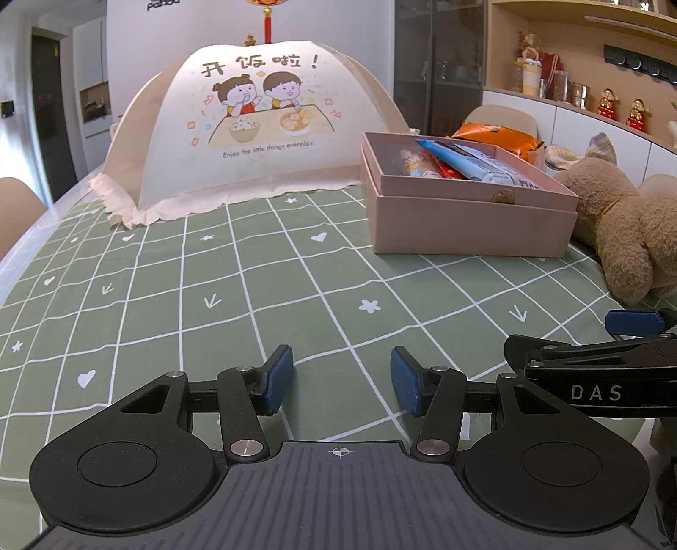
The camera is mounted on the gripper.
Is the separation between the counter at pixel [254, 296] and the camera under 50cm?
Answer:
yes
Can you see whether the point at [315, 26] or the point at [165, 103] is farther from the camera?
Answer:
the point at [315, 26]
Is the point at [298, 128] or the point at [152, 52] the nearer one?
Answer:
the point at [298, 128]
Check if the point at [473, 367] is closer to camera than the point at [479, 294].
Answer:
yes
